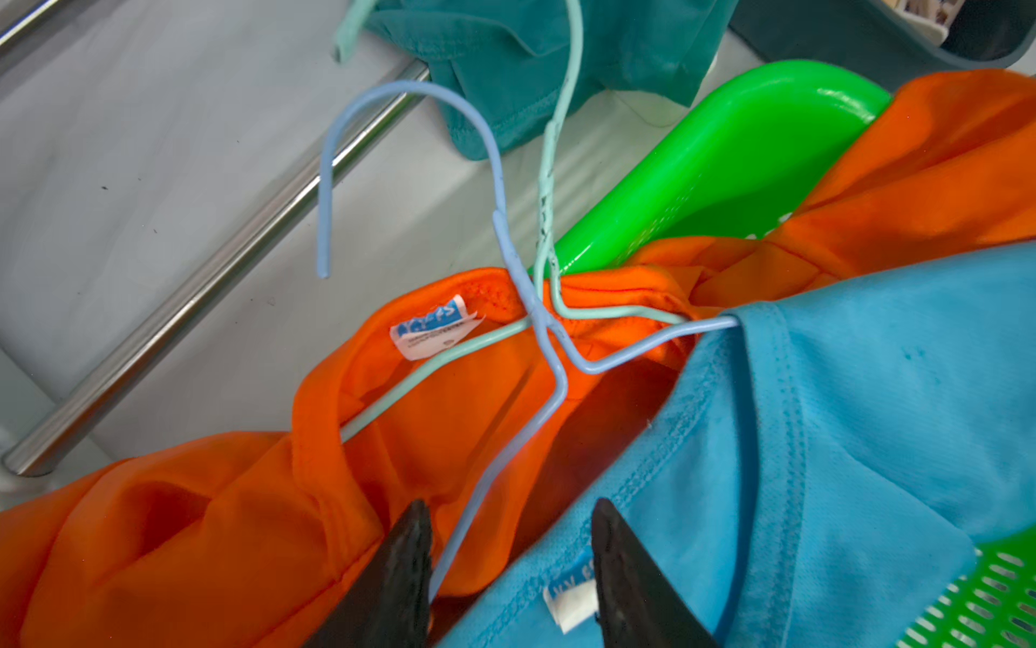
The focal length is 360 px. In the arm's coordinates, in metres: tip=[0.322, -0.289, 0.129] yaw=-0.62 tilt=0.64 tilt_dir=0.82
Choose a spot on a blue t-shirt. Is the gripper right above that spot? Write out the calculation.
Blue t-shirt: at (840, 420)
Where the gripper would land: (494, 445)
Gap right in the image ≈ 0.112 m
Gap up in the image ≈ 0.021 m
Image right, in the arm's axes = (cos(yaw), sin(yaw)) = (cos(-0.62), sin(-0.62)) = (0.814, -0.581)
Image up, in the arm's axes = (-sin(yaw), cos(yaw)) = (0.581, 0.814)
Move = gap right × image right + gap up × image up = 0.112 × (0.814, -0.581) + 0.021 × (0.581, 0.814) = (0.103, -0.048) m
Goal = tip + move = (0.322, -0.289) + (0.103, -0.048) = (0.425, -0.337) m
Distance to move = √(0.103² + (-0.048)²) = 0.114 m
Lined up (within 0.02 m)? 0.114 ≥ 0.02, so no
